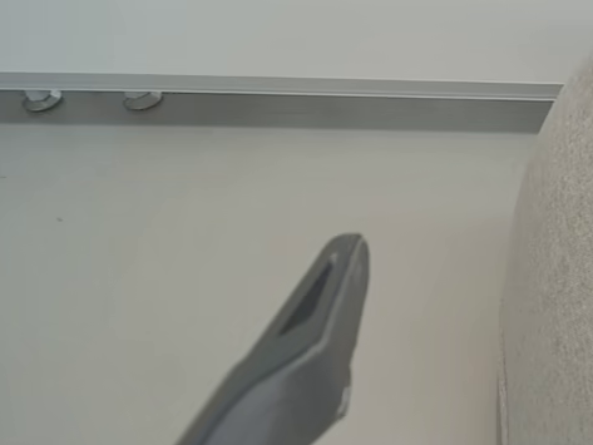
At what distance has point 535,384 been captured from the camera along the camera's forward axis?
21.2 cm

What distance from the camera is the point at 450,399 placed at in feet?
1.460

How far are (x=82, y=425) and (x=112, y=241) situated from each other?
170 mm

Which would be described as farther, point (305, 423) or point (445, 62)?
point (445, 62)

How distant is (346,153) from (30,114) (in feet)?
1.136

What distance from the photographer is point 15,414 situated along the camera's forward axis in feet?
1.670

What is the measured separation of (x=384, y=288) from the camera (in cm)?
52.0

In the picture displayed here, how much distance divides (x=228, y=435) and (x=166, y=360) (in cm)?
45.4

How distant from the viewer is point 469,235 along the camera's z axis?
53.8 cm

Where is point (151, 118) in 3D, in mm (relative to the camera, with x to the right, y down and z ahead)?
(-148, -111, 710)

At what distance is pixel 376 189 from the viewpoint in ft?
1.945

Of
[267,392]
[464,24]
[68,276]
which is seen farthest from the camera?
[68,276]

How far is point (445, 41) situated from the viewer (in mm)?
534

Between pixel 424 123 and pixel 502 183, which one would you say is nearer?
pixel 502 183

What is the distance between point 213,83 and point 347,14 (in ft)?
0.506

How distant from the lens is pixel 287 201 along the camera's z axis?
23.63 inches

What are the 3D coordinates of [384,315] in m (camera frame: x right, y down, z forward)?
(0.071, 0.076, 0.503)

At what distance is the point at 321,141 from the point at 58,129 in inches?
10.84

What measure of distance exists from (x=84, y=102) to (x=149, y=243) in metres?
0.235

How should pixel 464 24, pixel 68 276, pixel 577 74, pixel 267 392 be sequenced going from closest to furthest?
pixel 267 392 → pixel 577 74 → pixel 464 24 → pixel 68 276

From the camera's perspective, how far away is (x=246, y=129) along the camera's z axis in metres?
0.677

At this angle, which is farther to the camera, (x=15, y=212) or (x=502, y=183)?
(x=15, y=212)

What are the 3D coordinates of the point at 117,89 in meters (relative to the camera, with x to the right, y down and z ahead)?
(-0.165, -0.128, 0.647)
